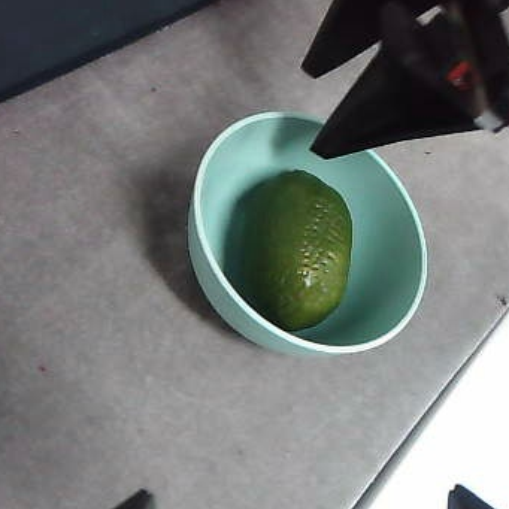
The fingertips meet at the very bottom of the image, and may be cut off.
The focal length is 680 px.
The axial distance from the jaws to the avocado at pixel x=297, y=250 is 20cm.
